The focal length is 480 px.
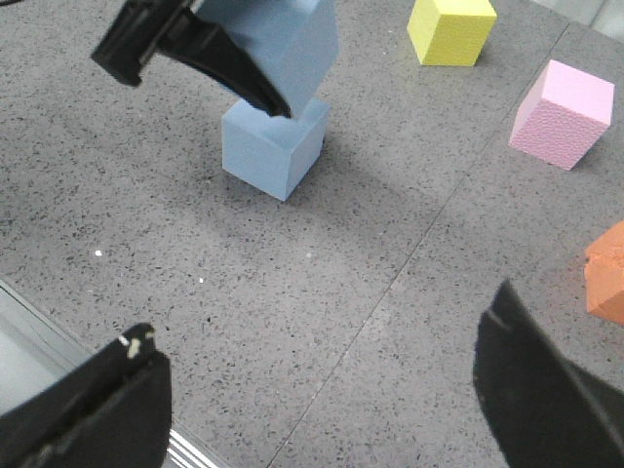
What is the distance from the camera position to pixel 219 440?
11.06 inches

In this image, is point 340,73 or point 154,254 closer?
point 154,254

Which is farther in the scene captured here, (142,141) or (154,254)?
(142,141)

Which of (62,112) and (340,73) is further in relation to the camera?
(340,73)

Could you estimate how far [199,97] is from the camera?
436 millimetres

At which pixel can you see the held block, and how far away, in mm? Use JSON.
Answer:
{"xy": [283, 39], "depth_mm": 263}

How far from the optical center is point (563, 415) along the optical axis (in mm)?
79

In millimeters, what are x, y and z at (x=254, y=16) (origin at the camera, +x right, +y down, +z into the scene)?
(-30, -114, 266)

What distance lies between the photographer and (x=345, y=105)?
1.499 feet

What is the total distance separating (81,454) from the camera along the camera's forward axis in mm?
79

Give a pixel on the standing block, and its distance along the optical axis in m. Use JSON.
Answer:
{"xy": [273, 146], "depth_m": 0.340}

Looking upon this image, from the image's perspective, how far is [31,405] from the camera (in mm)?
80

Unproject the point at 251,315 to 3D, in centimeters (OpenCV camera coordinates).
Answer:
(-3.9, 6.3, 32.6)

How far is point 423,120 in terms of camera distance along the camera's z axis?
46.1 cm

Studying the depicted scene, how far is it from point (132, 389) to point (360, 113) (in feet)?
1.28

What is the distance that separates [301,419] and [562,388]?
0.775ft

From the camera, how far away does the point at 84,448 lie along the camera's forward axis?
8.0 centimetres

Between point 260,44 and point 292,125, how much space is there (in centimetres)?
8.8

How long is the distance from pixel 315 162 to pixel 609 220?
260mm
